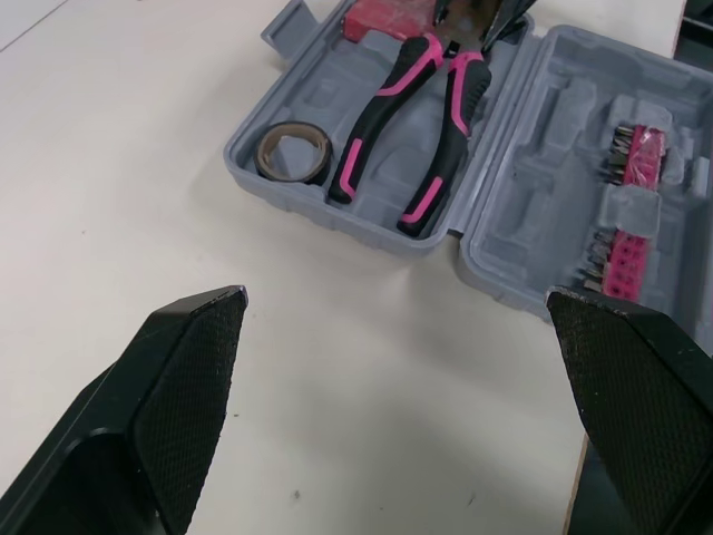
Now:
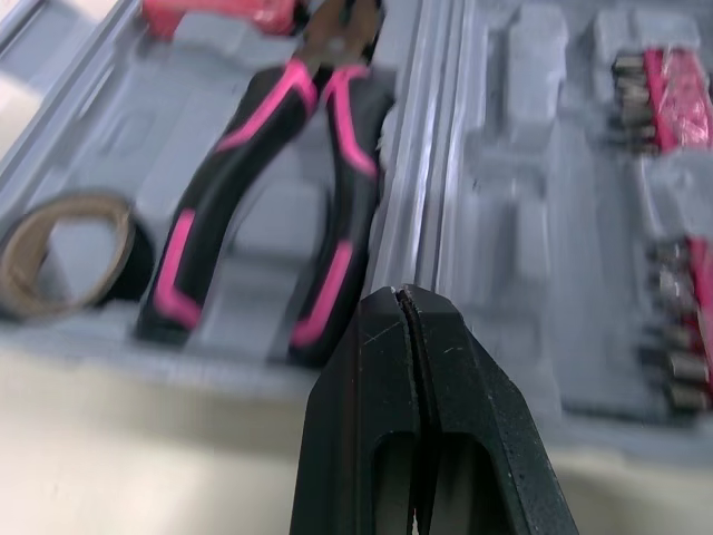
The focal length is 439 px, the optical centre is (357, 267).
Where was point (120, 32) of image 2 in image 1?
[328, 32]
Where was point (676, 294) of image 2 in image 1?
[600, 255]
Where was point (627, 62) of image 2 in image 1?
[624, 130]
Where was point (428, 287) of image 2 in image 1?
[477, 215]
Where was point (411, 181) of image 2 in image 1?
[481, 163]
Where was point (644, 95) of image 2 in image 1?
[626, 151]
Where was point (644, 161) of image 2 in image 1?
[610, 186]
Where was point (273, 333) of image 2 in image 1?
[392, 220]
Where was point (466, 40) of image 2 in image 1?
[533, 92]
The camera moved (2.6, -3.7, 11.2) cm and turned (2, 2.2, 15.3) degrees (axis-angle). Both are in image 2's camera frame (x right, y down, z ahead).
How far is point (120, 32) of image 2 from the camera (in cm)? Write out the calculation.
In image 1: (328, 32)
Lens distortion: small
Without the rotation = (328, 32) rotated by (-2, -2.2, -15.3) degrees = (253, 68)
Parallax in x = 253 - 120 = 133 px
Pixels from centre = 253 - 357 = -104 px
Depth = (focal length * move right - pixels from centre * move ahead) / parallax = (439 * 2.6 - (-104) * 11.2) / 133 = (1141.4 - (-1164.8)) / 133 = 2306.2 / 133 = 17.3 cm
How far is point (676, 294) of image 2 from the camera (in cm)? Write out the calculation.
In image 1: (600, 255)
Lens distortion: small
Without the rotation = (600, 255) rotated by (-2, -2.2, -15.3) degrees = (569, 210)
Parallax in x = 569 - 676 = -107 px
Pixels from centre = 569 - 357 = 212 px
Depth = (focal length * move right - pixels from centre * move ahead) / parallax = (439 * 2.6 - 212 * 11.2) / (-107) = (1141.4 - 2374.4) / (-107) = -1233 / (-107) = 11.5 cm
